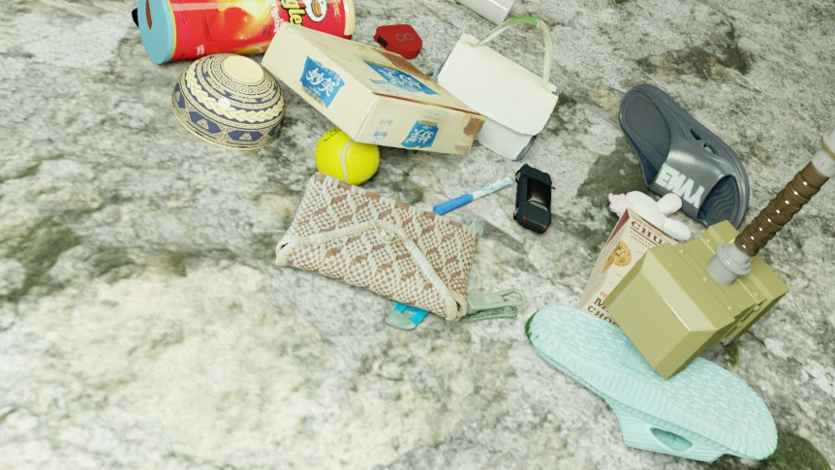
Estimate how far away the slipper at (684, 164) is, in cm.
123.7
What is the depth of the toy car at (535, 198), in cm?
106.7
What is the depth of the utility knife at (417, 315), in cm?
91.6
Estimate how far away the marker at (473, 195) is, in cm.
103.3
